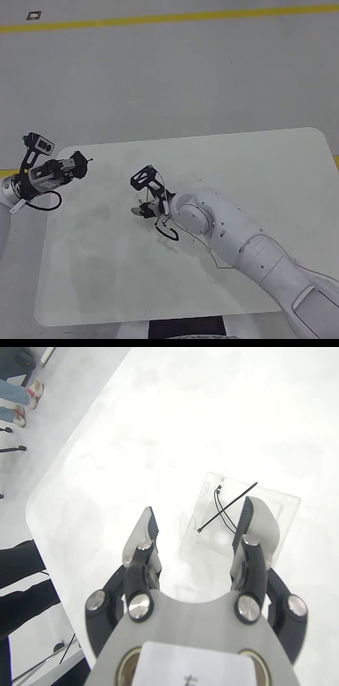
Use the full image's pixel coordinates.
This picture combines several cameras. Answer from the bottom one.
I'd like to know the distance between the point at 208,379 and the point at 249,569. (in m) roughly 0.262 m
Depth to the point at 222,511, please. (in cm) roughly 17.7 cm
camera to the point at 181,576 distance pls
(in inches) roughly 8.1 in
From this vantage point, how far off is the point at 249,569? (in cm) roughly 6.8 cm
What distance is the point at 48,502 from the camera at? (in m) roughly 0.358 m
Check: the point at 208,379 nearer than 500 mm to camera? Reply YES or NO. YES
